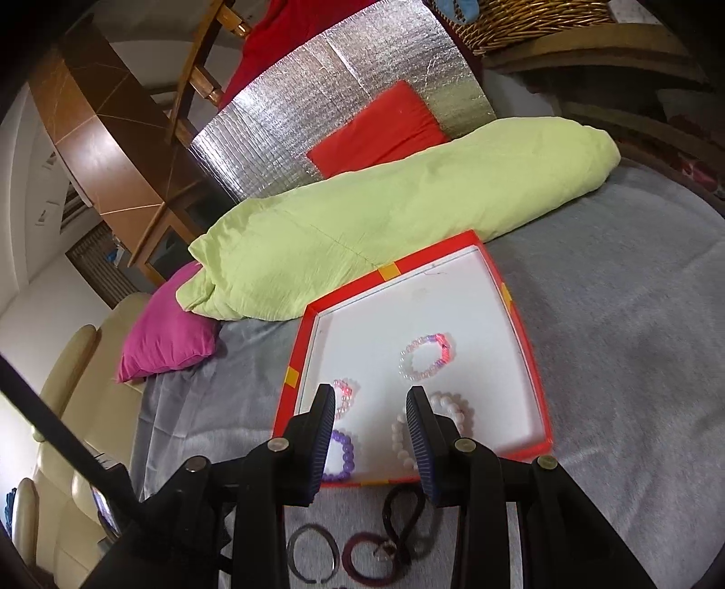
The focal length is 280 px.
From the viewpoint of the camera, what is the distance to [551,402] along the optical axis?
0.171 m

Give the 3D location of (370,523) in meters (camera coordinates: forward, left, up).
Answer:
(0.183, -0.003, -0.168)

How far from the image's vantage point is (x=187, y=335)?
22.05 inches

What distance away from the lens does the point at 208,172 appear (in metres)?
0.860

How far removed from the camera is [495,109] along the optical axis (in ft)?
2.126

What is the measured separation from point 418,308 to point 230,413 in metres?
0.354

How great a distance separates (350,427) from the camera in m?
0.262

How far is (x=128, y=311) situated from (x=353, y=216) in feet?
3.576

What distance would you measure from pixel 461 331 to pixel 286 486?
0.229m

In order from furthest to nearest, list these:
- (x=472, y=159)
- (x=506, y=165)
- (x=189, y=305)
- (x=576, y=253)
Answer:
(x=189, y=305) → (x=472, y=159) → (x=506, y=165) → (x=576, y=253)

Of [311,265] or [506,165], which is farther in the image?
[311,265]

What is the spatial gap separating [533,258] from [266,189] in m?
0.962

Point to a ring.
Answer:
(363, 560)

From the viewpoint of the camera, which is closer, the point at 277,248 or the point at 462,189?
the point at 462,189

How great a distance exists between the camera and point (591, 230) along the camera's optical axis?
0.238 m

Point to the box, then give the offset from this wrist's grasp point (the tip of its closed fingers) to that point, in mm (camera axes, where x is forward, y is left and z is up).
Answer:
(528,354), offset (53, -119, 10)

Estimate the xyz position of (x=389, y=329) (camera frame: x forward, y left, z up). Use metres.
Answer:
(0.323, -0.025, -0.012)

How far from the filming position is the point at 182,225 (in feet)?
2.594

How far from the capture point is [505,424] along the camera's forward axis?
179 millimetres
